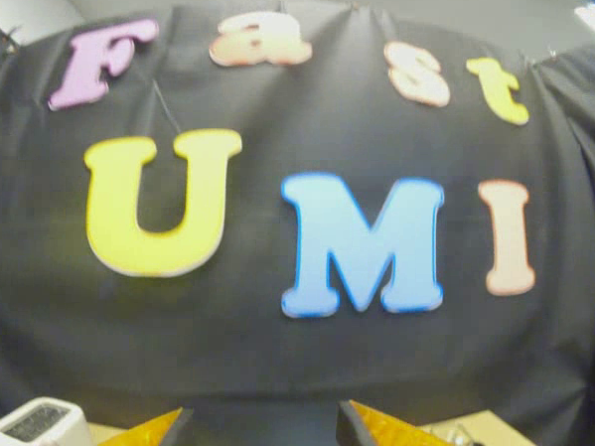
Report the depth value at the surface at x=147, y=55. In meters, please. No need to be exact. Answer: 0.68 meters
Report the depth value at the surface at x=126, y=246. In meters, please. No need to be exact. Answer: 0.59 meters
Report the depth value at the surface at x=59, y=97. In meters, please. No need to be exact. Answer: 0.63 meters
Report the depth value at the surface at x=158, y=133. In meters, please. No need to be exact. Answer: 0.65 meters
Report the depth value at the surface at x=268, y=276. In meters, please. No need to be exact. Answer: 0.62 meters
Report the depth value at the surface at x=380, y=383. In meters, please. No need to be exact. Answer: 0.64 meters
